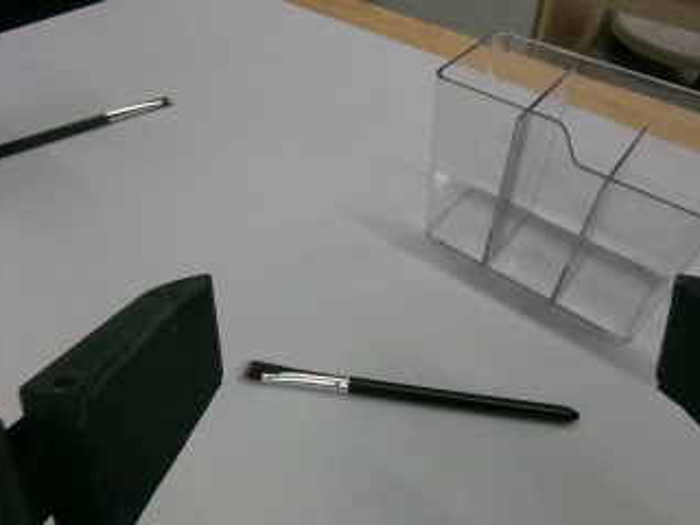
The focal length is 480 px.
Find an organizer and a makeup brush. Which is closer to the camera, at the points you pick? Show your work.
Organizer: at (547, 123), depth: about 18.6 cm
Makeup brush: at (265, 372), depth: about 22.0 cm
Compare the depths: 18.6 < 22.0
Closer to the camera: organizer
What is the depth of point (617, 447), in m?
0.201
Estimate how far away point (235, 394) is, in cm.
21.5
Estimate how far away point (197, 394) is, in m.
0.081
